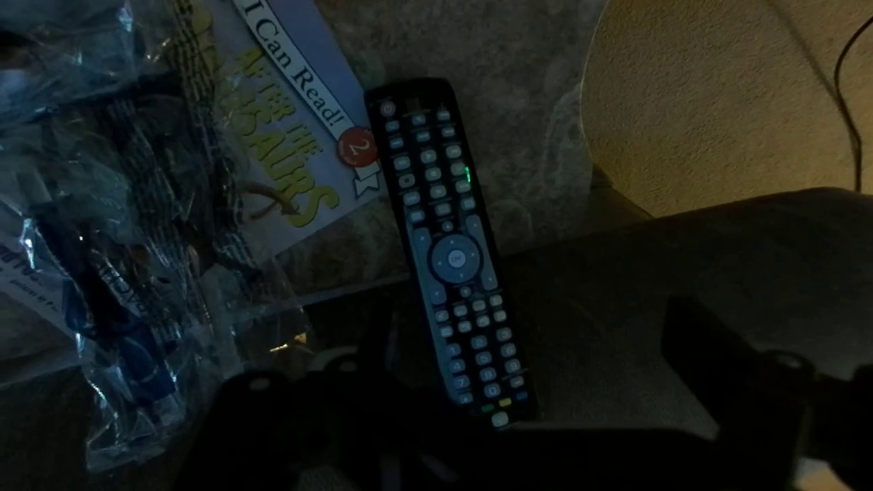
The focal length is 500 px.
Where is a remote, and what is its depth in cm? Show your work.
Position in the image: (438, 203)
Edge pixels: (409, 265), (493, 243)
Apparent size = sqrt((493 - 409)**2 + (265 - 243)**2) = 87 px
Real size ~ 4.6 cm
Depth = focal length * real size / apparent size = 500 * 4.6 / 87 = 26.4 cm
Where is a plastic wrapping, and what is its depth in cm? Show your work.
Position in the image: (183, 314)
Edge pixels: (24, 249), (236, 181)
Apparent size = sqrt((236 - 24)**2 + (249 - 181)**2) = 223 px
Real size ~ 10.9 cm
Depth = focal length * real size / apparent size = 500 * 10.9 / 223 = 24.4 cm
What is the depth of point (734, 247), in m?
0.365
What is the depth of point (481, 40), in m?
0.290
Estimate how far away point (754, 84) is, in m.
1.034
